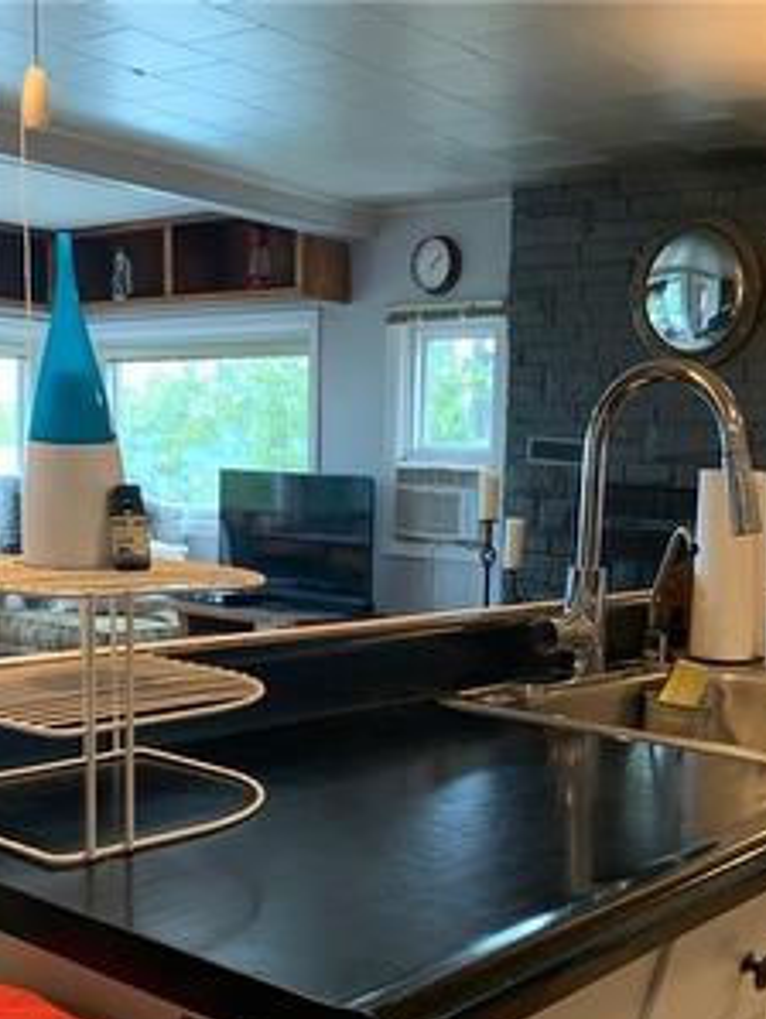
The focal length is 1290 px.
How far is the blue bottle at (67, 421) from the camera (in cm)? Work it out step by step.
Endpoints: (67, 234), (48, 568)
True size: about 26.2 cm
Size in pixels = sqrt((67 - 48)^2 + (568 - 234)^2) = 335 px
Distance from the camera = focal length * true size / size in pixels = 1290 * 26.2 / 335 = 100.9 cm
